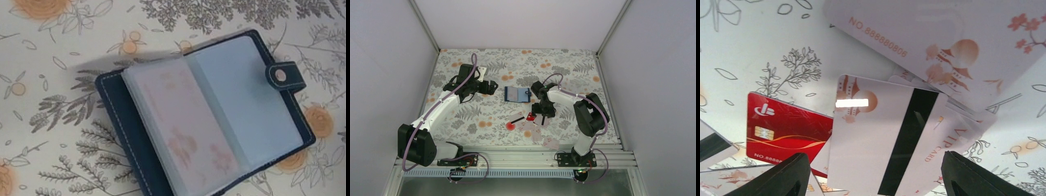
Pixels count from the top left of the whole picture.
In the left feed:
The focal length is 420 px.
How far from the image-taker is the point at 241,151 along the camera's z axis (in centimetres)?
30.8

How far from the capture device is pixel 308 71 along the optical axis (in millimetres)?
373

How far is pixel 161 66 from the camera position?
293 mm

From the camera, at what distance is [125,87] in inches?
10.78

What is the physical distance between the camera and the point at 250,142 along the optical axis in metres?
0.314

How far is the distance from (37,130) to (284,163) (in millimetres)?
188

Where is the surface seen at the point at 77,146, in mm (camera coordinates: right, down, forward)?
(-64, 32, 275)

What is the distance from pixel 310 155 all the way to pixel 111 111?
17.0 cm

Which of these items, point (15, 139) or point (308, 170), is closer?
point (15, 139)

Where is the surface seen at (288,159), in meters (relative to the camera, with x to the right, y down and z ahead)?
(0.087, 0.047, 0.337)

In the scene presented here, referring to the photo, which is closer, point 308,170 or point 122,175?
point 122,175

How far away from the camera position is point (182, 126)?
0.926 ft

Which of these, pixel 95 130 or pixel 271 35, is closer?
pixel 95 130

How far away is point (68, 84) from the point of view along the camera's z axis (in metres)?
0.286

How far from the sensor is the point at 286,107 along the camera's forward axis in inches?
13.42

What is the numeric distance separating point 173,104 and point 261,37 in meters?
0.114

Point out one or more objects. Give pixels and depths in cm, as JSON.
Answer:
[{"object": "card holder", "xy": [202, 122], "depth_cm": 29.6}]

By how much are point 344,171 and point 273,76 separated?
100mm
